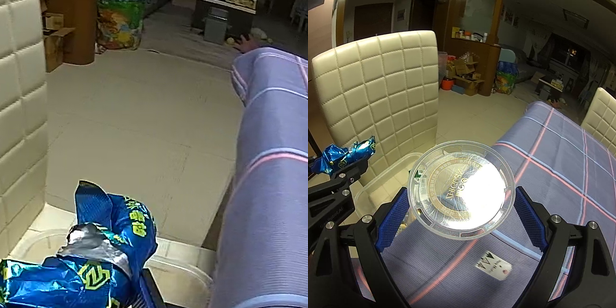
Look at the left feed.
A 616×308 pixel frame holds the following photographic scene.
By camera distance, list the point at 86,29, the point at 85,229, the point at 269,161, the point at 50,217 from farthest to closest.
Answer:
the point at 86,29 → the point at 50,217 → the point at 269,161 → the point at 85,229

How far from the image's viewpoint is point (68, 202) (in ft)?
4.24

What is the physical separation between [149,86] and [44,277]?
84.57 inches

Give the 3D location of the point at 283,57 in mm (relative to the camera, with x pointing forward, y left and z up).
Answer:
(592, -238, 171)

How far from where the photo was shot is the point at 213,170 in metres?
1.60

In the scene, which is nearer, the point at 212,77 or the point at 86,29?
the point at 86,29

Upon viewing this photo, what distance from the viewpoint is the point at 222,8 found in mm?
3089

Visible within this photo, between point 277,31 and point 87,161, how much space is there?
363.4 cm

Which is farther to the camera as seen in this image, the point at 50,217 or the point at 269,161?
the point at 50,217

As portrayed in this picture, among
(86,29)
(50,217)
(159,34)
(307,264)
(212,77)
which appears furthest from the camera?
(159,34)

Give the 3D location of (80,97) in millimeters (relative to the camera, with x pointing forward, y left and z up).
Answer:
(1937, 399, 318)

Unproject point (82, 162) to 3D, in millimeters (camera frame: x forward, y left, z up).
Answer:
(1489, 303, -35)

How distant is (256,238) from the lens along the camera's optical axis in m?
0.25

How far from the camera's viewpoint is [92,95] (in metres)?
1.98

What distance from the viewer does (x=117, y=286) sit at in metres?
0.10

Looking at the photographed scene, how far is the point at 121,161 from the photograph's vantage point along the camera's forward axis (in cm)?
154.1

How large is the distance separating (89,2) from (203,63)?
39.98 inches

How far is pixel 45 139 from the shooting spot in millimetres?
530

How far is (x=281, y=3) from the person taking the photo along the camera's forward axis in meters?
5.17

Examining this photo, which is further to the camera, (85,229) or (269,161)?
(269,161)

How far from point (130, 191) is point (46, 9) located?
4.637 feet

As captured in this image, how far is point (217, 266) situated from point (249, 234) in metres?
0.05

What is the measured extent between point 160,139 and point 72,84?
2.310 feet
